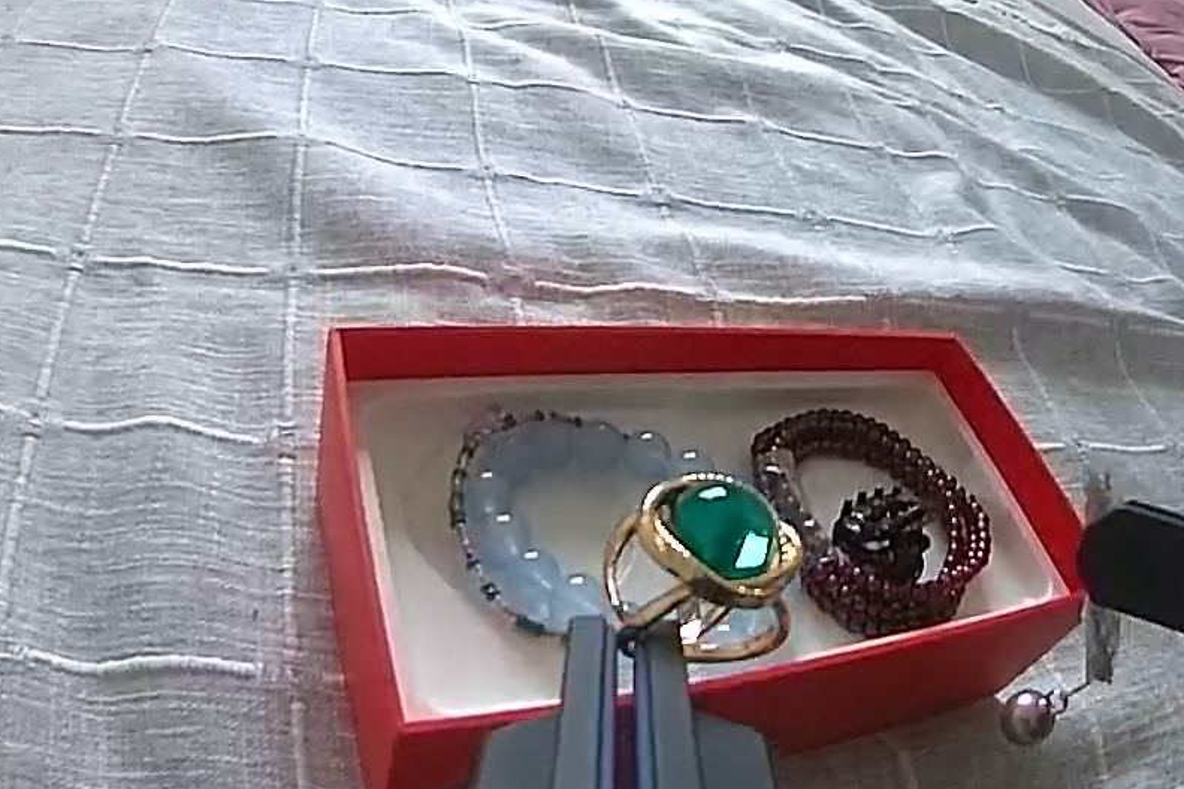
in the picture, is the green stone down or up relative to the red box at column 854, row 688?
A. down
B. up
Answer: B. up
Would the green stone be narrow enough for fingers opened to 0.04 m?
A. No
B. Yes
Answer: B. Yes
